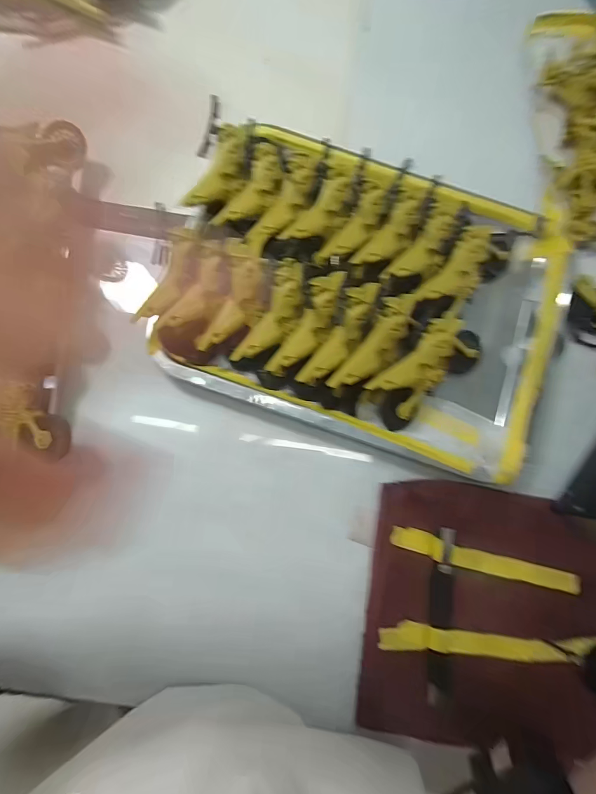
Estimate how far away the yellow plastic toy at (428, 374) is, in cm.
33.0
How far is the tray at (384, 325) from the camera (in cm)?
32.4
